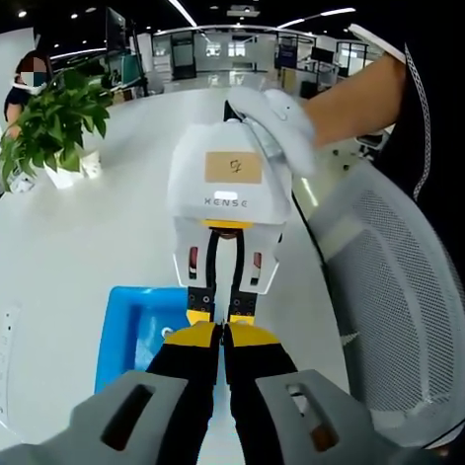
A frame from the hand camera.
Can u tell how long the tan sticker at pixel [232, 168] is
Report lengths in inches. Roughly is fine.
1 inch.
How far does the blue container at pixel [140, 312] sit from the potted plant at pixel [63, 115]?
1. 31 inches
2. 11 inches
3. 19 inches
4. 7 inches
3
